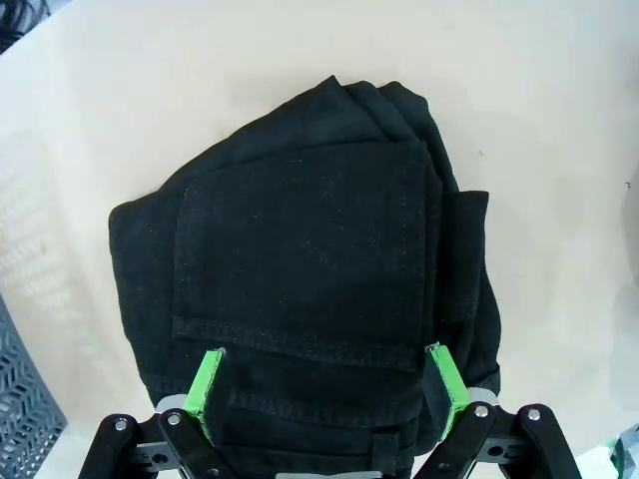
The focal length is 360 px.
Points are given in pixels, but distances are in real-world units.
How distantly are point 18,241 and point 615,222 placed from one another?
52.0cm

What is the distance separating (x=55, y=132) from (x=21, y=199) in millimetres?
73

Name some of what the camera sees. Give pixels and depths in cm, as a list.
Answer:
- black bottoms (310, 270): 15.4 cm

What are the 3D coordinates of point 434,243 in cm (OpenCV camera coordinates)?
(4.7, 0.2, 13.9)

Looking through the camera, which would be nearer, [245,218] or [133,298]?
[245,218]

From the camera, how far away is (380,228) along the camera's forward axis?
0.141 m

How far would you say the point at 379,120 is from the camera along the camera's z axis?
173mm

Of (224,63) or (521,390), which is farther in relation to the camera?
(521,390)

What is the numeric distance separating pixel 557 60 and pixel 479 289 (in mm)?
184

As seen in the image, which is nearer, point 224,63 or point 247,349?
point 247,349

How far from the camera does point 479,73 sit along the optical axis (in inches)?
7.95

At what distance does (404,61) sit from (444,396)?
7.52 inches

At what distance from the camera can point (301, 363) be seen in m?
0.161

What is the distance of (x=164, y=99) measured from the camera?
21.5 centimetres

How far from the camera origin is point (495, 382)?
17.9cm

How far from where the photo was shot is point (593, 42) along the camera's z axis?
0.185 metres

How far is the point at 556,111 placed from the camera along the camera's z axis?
0.205 meters

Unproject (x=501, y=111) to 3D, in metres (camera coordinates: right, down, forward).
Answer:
(0.122, -0.086, 0.208)
